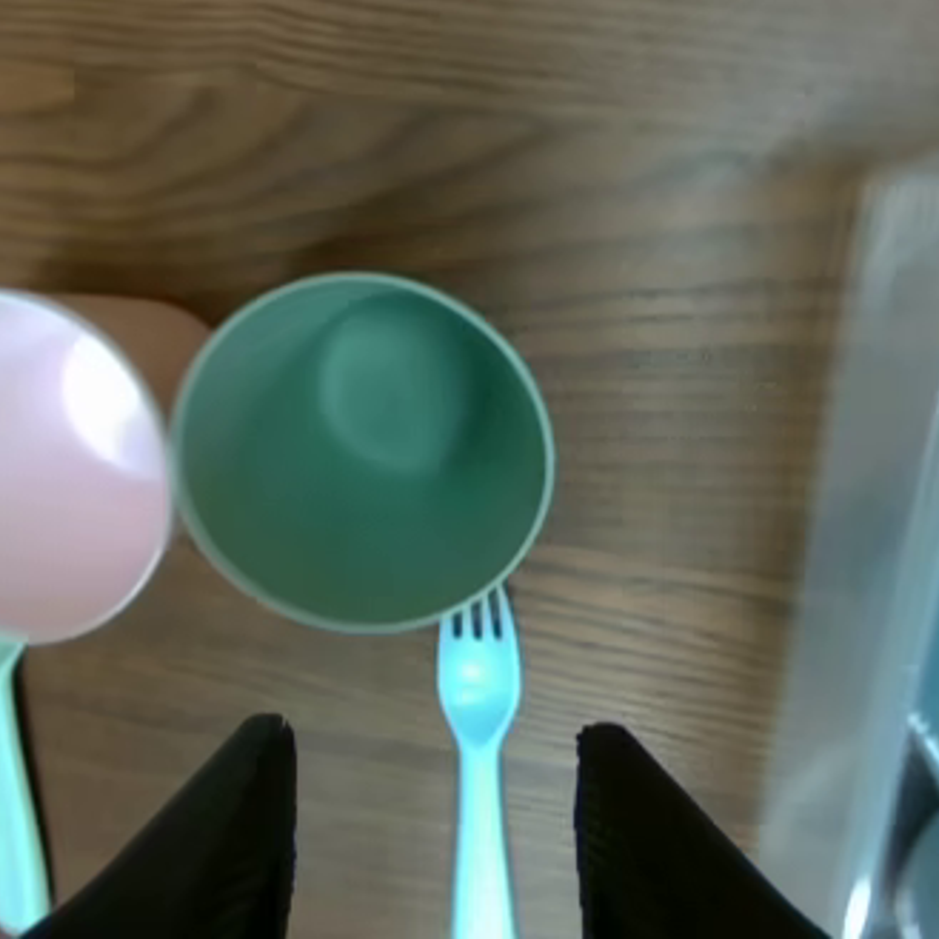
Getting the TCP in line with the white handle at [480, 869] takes 0.5 inches right and 7.4 inches down.
